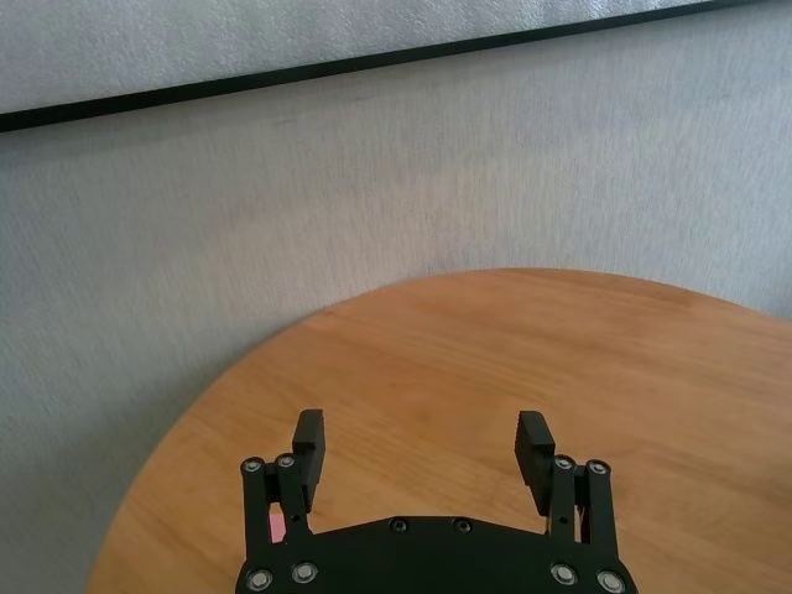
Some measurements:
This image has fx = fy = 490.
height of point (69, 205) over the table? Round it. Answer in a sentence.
It's 17cm up.

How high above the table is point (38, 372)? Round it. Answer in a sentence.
Its height is 4cm.

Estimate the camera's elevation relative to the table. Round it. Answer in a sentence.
The camera is at 28cm.

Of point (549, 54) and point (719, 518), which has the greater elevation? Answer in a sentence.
It's point (549, 54).

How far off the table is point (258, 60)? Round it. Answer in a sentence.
Its height is 26cm.

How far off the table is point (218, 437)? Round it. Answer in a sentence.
Its height is 0cm.

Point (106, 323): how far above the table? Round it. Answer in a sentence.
Its height is 6cm.

